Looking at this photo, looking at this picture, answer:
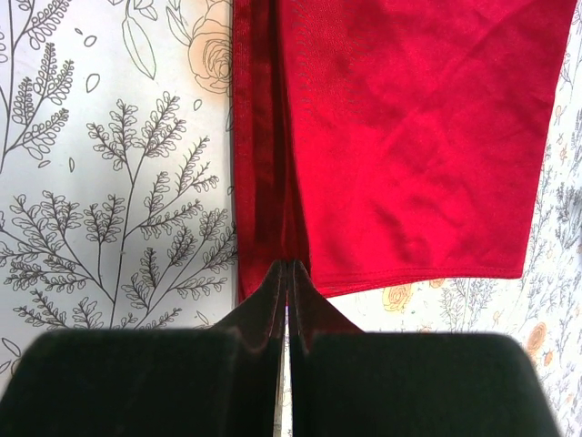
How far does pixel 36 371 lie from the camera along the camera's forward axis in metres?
0.032

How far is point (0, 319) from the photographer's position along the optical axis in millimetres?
124

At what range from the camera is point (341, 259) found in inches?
7.71

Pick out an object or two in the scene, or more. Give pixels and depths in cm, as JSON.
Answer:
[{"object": "napkin", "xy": [409, 137], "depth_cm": 20.1}]

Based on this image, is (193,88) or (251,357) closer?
(251,357)

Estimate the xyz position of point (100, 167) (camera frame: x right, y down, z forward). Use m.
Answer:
(-0.069, -0.020, 0.129)

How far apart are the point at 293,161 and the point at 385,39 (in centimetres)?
7.8

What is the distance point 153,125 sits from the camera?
0.442ft

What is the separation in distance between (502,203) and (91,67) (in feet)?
0.872

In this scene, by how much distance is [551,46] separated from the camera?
24.4cm

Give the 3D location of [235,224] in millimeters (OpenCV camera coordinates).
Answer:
(-25, 1, 161)

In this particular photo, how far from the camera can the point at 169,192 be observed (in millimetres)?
143

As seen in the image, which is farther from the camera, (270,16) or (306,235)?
(306,235)

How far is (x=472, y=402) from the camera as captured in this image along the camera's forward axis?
1.19 inches

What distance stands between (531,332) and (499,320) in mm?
76

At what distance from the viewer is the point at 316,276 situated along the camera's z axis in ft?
0.623

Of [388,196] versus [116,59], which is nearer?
[116,59]

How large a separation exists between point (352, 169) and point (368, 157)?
13 mm
